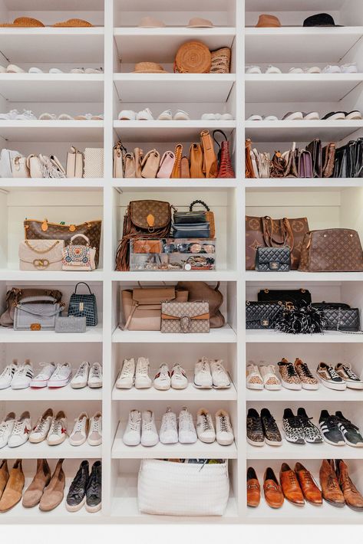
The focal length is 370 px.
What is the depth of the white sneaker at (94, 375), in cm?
215.6
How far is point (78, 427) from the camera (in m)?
2.139
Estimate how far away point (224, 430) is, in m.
2.143
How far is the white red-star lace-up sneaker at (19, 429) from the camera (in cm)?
212.5
